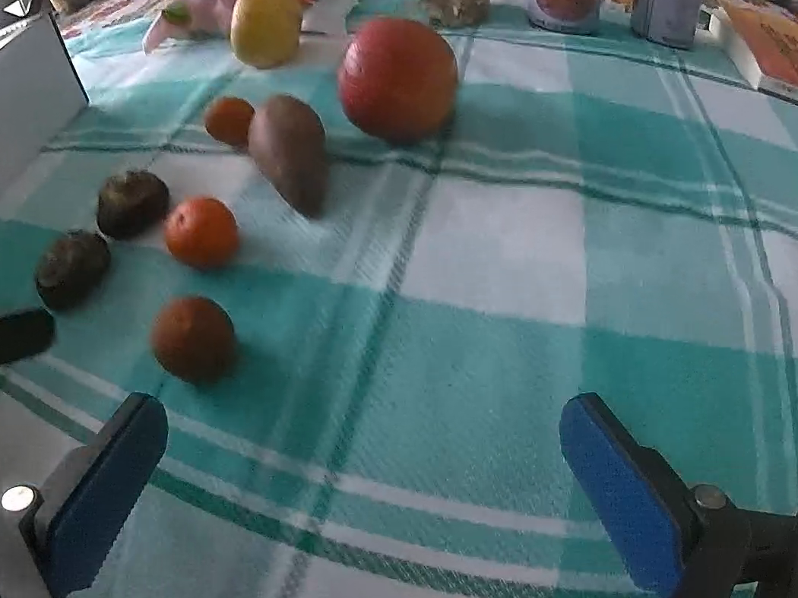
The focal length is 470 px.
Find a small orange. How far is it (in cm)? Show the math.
Pixel: (228, 119)
Edge pixels: (223, 143), (233, 96)
Size in the image = sqrt((233 - 223)^2 + (143 - 96)^2) = 48 px
True size: about 2.8 cm
Depth = focal length * true size / size in the image = 470 * 2.8 / 48 = 27.4 cm
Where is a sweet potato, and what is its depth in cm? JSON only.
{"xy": [289, 153], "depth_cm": 21.1}
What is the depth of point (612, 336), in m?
0.154
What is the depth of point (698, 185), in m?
0.198
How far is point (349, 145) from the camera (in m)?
0.249
